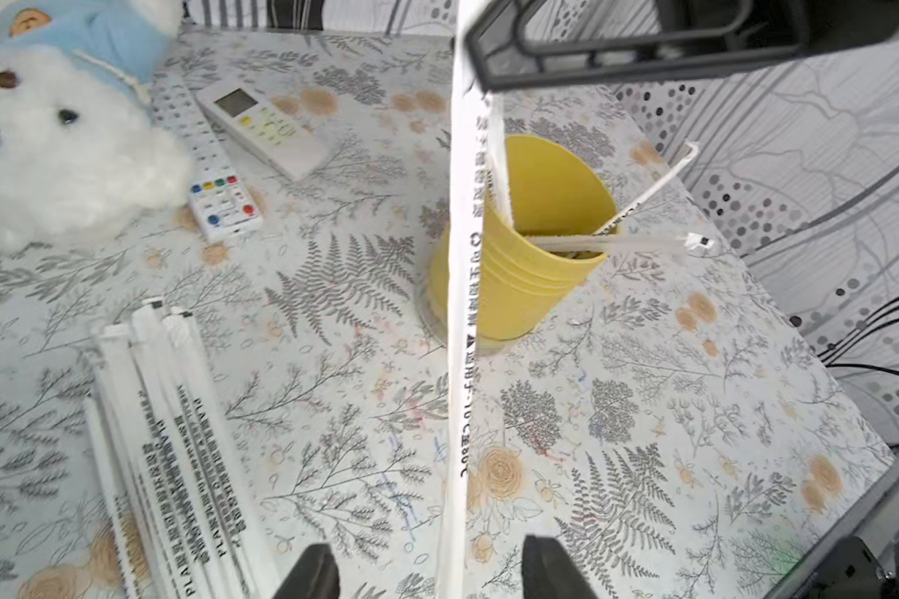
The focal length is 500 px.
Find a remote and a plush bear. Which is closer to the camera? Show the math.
Remote: at (238, 108), depth ≈ 48.4 cm
Plush bear: at (72, 160), depth ≈ 32.2 cm
Compare the depths: 32.2 < 48.4
Closer: plush bear
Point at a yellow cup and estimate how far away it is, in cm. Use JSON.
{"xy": [560, 200], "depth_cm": 41.2}
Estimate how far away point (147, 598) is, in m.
0.286
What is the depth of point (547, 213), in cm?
42.5
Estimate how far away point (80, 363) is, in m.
0.338
